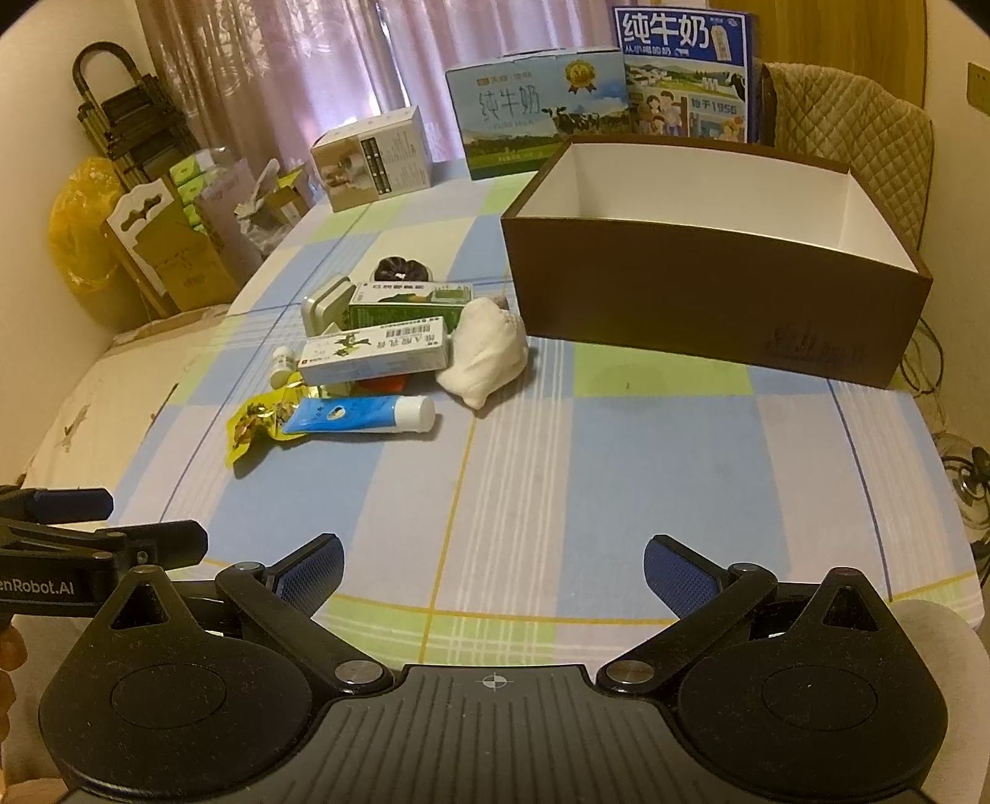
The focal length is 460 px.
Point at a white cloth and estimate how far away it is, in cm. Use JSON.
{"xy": [489, 336], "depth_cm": 34.9}
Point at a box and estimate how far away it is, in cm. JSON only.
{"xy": [758, 255], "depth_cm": 26.7}
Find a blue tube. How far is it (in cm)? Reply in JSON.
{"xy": [352, 414], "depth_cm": 37.5}
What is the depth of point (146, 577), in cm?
6.8
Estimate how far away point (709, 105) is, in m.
0.533
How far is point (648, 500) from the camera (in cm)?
28.9
